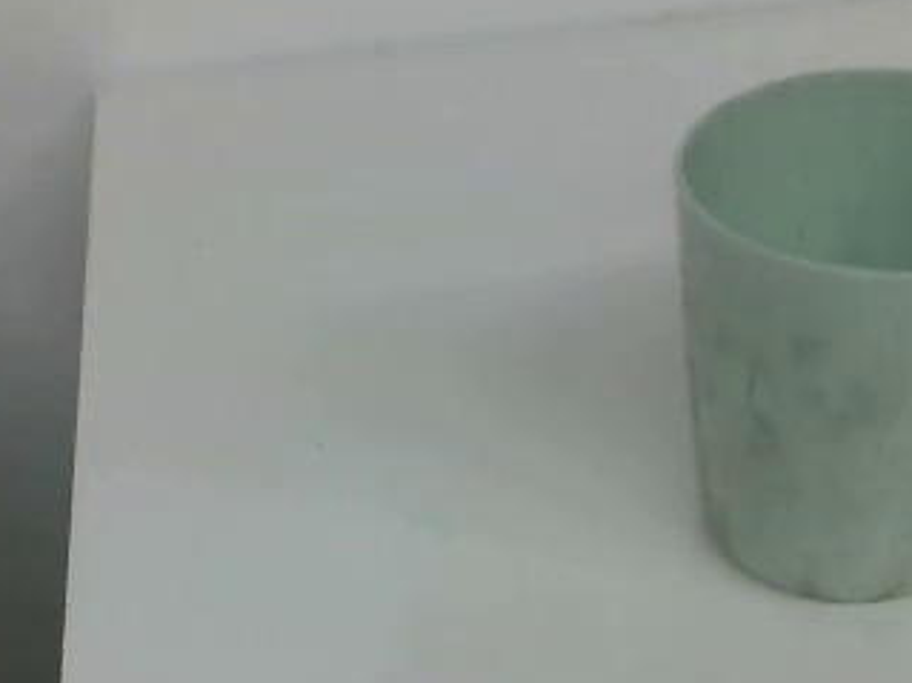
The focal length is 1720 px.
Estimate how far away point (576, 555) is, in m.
0.391
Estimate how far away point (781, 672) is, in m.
0.355
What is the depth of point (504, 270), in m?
0.494
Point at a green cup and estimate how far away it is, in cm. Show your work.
Pixel: (890, 232)
Edge pixels: (896, 72), (896, 595)
Size in the image = 595 - 72 = 523 px
Physical size ≈ 10.9 cm
Distance from the camera = focal length * physical size / size in the image = 1720 * 10.9 / 523 = 35.8 cm
